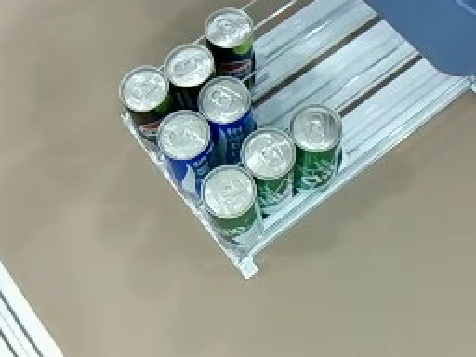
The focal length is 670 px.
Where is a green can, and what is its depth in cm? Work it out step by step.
Pixel: (229, 190)
Edge pixels: (205, 210), (255, 202)
Size in the image = sqrt((255 - 205)^2 + (210 - 202)^2) = 51 px
Actual size: about 4.6 cm
Depth = focal length * actual size / size in the image = 670 * 4.6 / 51 = 60.4 cm
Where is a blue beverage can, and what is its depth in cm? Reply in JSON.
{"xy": [225, 99], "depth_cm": 64.5}
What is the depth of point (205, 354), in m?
0.71
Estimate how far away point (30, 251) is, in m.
0.74
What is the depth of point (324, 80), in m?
0.80
